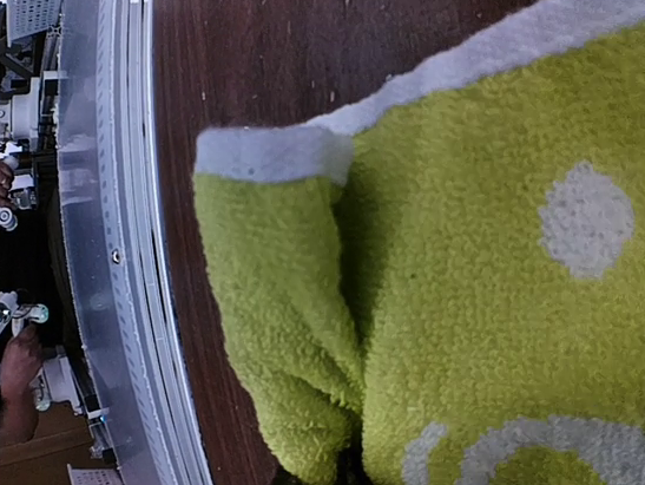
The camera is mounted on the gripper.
Depth-wise, the surface at (43, 96) or the surface at (446, 205): which comes first?
=> I'd say the surface at (446, 205).
What distance separates the surface at (294, 73) from the camera?
=> It's 0.094 m away.
Please report the distance between the lens and the surface at (308, 138).
=> Around 0.064 m.
What's the distance to the surface at (307, 218) from the camera position?
=> 0.063 m or so.
In terms of depth, which comes first from the camera: the surface at (342, 454) or the surface at (494, 276)?
=> The nearer one is the surface at (494, 276).
how far is it the surface at (494, 276) to the surface at (308, 138)
=> Around 0.036 m, point to point.
